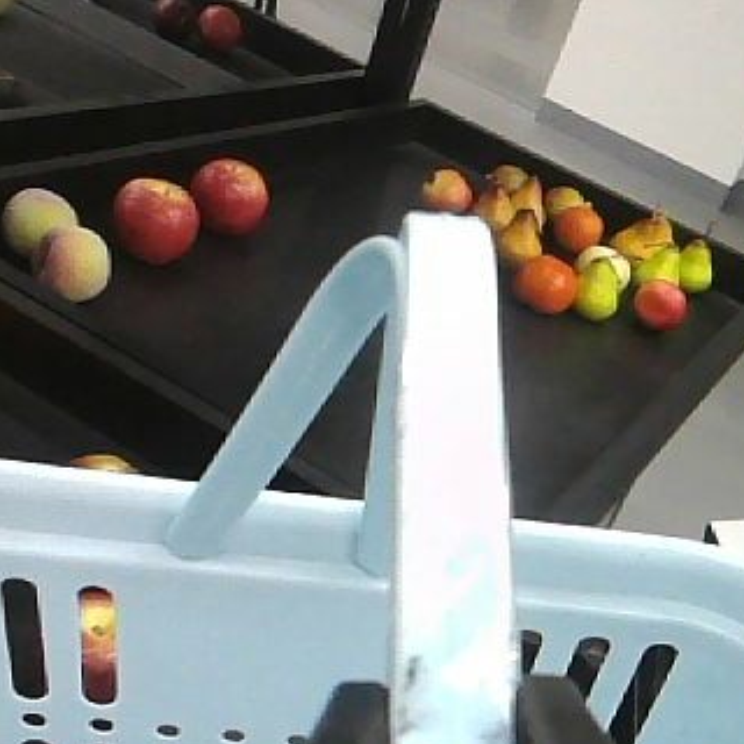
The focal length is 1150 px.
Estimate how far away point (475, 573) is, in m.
0.120
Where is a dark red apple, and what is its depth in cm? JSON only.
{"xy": [229, 189], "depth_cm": 139.0}
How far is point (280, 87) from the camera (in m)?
1.813
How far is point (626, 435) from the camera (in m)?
1.203
